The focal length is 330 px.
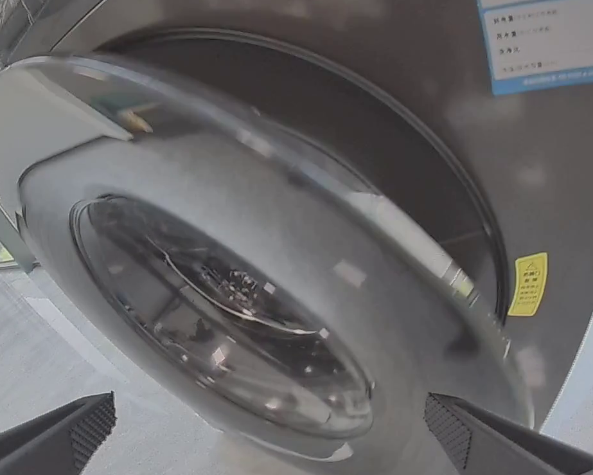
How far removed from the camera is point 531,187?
150 millimetres

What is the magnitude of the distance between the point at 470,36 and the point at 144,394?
3.336 ft

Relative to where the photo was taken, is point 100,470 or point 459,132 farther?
point 100,470

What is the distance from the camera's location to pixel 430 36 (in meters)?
0.12

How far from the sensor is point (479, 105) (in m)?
0.14

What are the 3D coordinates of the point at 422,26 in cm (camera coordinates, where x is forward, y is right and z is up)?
(12.1, 5.4, 8.7)

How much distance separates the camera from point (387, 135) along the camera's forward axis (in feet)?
0.53

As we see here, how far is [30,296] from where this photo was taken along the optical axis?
5.567ft

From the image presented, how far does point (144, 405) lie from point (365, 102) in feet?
3.11

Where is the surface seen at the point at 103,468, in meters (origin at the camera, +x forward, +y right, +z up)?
(0.657, -0.472, -0.593)

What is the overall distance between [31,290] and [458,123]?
8.075 ft

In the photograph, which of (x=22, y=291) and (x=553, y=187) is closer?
(x=553, y=187)

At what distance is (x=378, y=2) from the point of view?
120 mm

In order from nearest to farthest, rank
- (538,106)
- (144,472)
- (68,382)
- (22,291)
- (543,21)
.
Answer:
(543,21), (538,106), (144,472), (68,382), (22,291)

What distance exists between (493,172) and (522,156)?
1.6 cm

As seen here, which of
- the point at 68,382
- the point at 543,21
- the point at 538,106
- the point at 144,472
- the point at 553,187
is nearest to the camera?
the point at 543,21

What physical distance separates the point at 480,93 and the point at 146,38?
0.17 m

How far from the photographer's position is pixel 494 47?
0.383ft

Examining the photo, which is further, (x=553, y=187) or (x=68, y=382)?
(x=68, y=382)

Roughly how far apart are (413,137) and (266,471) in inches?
26.45

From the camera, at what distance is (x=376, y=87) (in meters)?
0.15

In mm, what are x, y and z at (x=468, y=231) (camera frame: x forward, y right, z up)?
(182, 99, 3)

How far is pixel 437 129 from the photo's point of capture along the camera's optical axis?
5.88 inches
